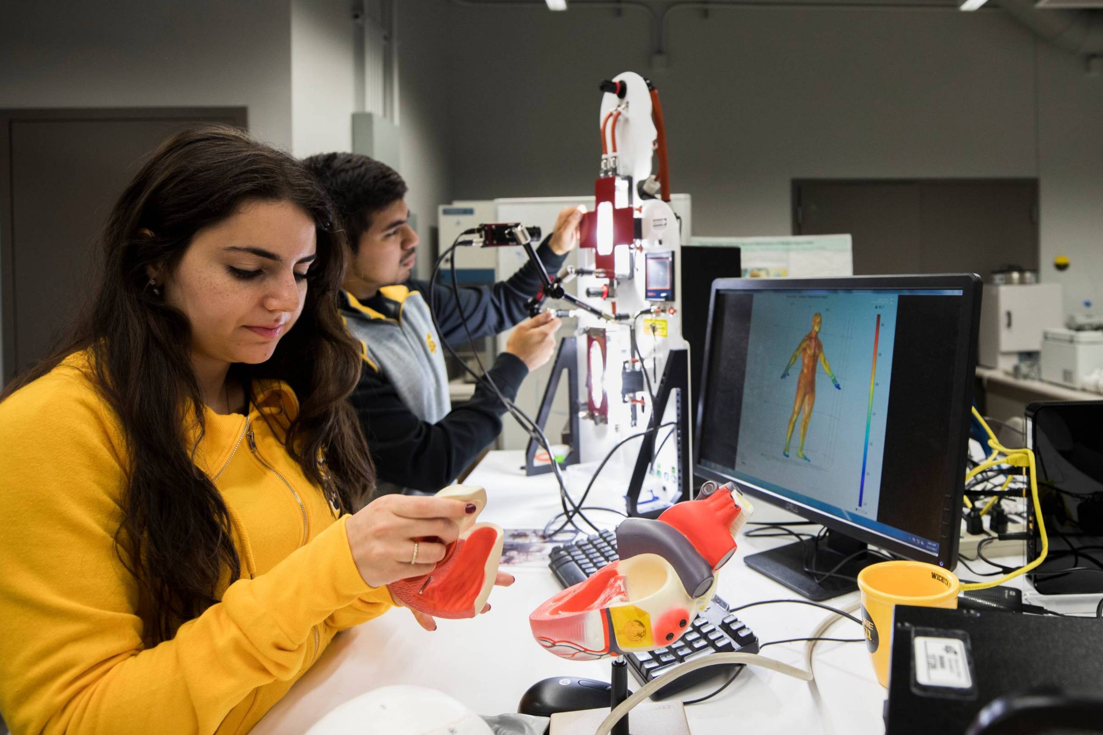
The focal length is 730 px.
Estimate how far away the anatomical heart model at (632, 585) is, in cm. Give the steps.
Edges: (733, 486), (564, 658)
Physical span ≈ 21.6 cm
Span in the image = √((733 − 564)² + (658 − 486)²) = 241 px
Depth = focal length × physical span / span in the image = 730 × 21.6 / 241 = 65.4 cm
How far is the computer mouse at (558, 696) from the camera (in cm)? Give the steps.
Edges: (519, 702), (610, 687)
Physical span ≈ 10.3 cm
Span in the image = √((610 − 519)² + (702 − 687)²) = 92 px
Depth = focal length × physical span / span in the image = 730 × 10.3 / 92 = 81.7 cm
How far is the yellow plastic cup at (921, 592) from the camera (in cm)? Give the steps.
Edges: (888, 560), (888, 687)
Physical span ≈ 13.5 cm
Span in the image = 687 − 560 = 127 px
Depth = focal length × physical span / span in the image = 730 × 13.5 / 127 = 77.6 cm
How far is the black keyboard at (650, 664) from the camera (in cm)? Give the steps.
Edges: (599, 531), (712, 678)
Physical span ≈ 22.8 cm
Span in the image = √((712 − 599)² + (678 − 531)²) = 185 px
Depth = focal length × physical span / span in the image = 730 × 22.8 / 185 = 90.0 cm
